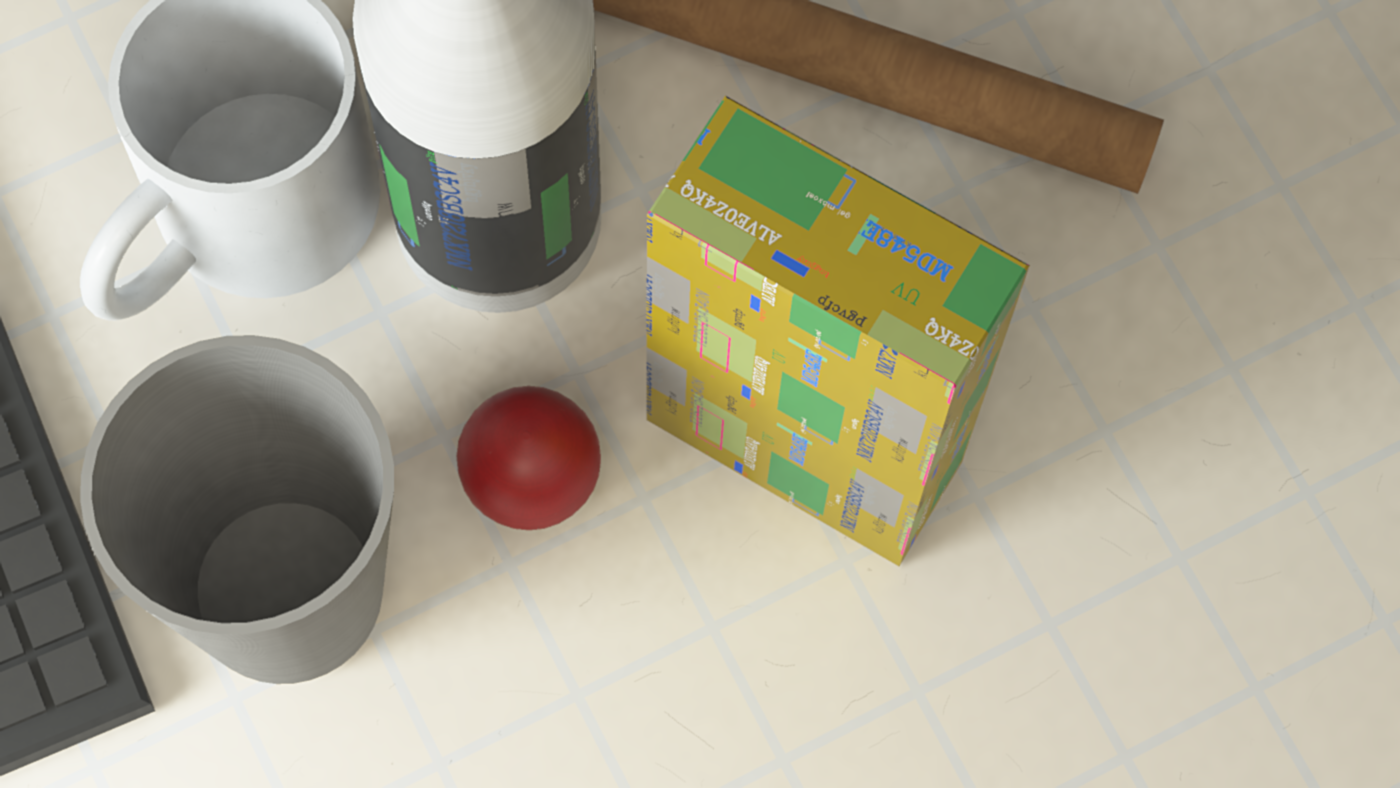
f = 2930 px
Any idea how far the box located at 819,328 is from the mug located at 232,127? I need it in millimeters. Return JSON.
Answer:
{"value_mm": 268}
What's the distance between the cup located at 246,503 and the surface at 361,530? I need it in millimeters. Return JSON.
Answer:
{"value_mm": 38}
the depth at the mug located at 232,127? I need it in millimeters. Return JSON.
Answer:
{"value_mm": 942}
